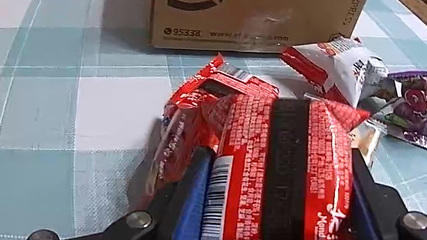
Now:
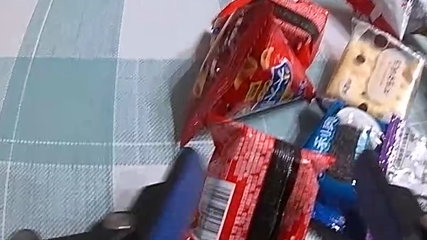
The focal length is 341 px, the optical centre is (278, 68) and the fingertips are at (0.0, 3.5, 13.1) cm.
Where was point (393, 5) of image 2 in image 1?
[345, 75]
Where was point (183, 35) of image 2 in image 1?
[136, 123]
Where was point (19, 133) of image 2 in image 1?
out of view
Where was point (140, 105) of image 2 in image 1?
[99, 198]
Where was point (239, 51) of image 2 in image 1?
[187, 144]
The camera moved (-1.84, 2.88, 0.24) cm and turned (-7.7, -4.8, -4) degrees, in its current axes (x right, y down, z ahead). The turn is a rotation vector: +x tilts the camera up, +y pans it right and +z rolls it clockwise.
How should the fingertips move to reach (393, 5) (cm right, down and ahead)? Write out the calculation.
Match in image 1: (345, 75)
Lens distortion: too large to triangulate
Depth ~ 30.5 cm
Right of the camera ~ 10.8 cm
Down from the camera ~ -6.0 cm
From the fingertips = (right, down, depth) - fingertips = (10.8, -6.0, 30.5) - (0.0, 3.5, 13.1) = (10.8, -9.5, 17.4) cm
Between the fingers? no
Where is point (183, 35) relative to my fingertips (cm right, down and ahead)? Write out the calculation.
Match in image 1: (136, 123)
Lens distortion: too large to triangulate
Depth ~ 27.2 cm
Right of the camera ~ -7.8 cm
Down from the camera ~ -2.7 cm
From the fingertips = (right, down, depth) - fingertips = (-7.8, -2.7, 27.2) - (0.0, 3.5, 13.1) = (-7.8, -6.2, 14.1) cm
Between the fingers? no
